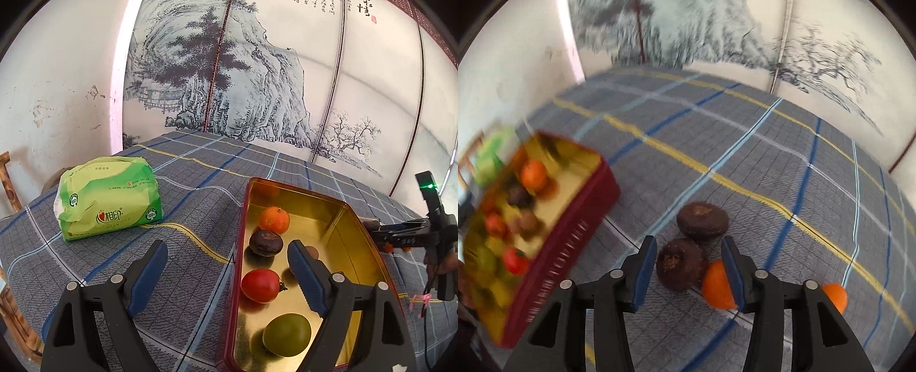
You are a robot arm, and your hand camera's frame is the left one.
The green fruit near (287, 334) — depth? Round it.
9 cm.

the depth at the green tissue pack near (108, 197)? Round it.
15 cm.

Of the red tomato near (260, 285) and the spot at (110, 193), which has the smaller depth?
The red tomato near (260, 285).

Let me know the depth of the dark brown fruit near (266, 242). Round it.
18 cm.

